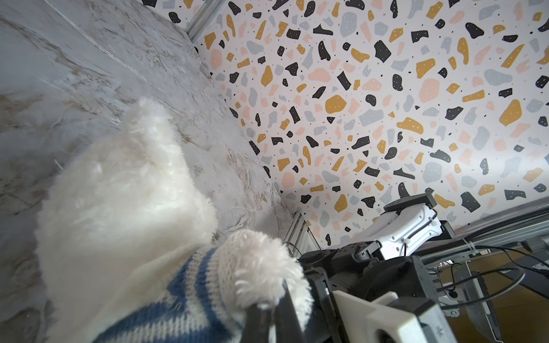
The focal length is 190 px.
1. depth of the spot at pixel 130,88
(Unit: mm)
349 mm
2. depth of the spot at pixel 388,161
(Unit: mm)
640 mm
3. depth of the spot at pixel 450,107
(Unit: mm)
569 mm
4. depth of the spot at pixel 189,324
(Unit: mm)
86 mm
5. depth of the spot at pixel 69,137
(Unit: mm)
238 mm
6. depth of the spot at pixel 109,74
(Unit: mm)
327 mm
